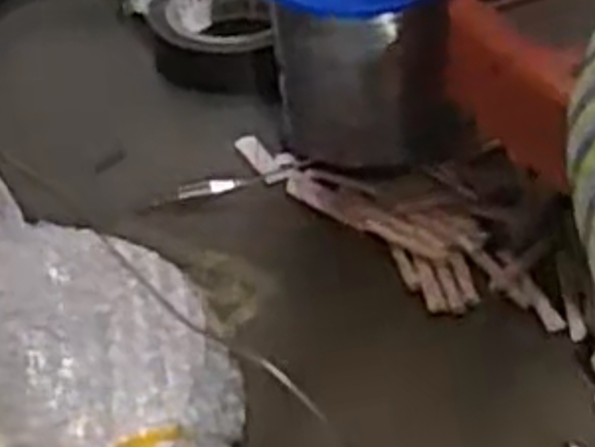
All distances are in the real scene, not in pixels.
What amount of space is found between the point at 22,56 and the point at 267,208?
0.139 metres

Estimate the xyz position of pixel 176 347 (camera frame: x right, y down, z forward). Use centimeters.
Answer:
(-2.9, 3.0, 30.7)

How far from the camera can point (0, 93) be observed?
456 mm

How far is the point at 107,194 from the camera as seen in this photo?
410 millimetres

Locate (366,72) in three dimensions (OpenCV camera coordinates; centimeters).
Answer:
(2.1, -4.7, 38.4)

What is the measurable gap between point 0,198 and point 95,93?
4.88 inches

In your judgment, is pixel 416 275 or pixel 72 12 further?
pixel 72 12

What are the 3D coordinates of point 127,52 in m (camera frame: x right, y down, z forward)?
(-0.064, -0.065, 0.470)

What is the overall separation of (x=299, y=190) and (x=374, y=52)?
0.052 m

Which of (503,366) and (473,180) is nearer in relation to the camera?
(503,366)

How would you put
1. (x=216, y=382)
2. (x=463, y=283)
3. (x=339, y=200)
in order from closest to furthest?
(x=216, y=382) → (x=463, y=283) → (x=339, y=200)

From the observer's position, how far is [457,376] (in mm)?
334

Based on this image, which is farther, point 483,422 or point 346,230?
point 346,230

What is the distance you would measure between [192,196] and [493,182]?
94 millimetres

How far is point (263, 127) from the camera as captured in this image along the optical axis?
1.401 feet

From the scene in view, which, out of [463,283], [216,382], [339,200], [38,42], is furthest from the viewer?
[38,42]

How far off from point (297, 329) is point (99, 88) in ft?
0.480

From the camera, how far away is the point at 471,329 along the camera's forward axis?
1.140 ft

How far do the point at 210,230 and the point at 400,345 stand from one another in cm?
7.6

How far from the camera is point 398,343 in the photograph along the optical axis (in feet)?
1.136

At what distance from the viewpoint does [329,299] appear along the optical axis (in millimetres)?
362

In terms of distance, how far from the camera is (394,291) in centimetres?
35.9

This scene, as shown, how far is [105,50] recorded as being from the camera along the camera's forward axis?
1.551 feet
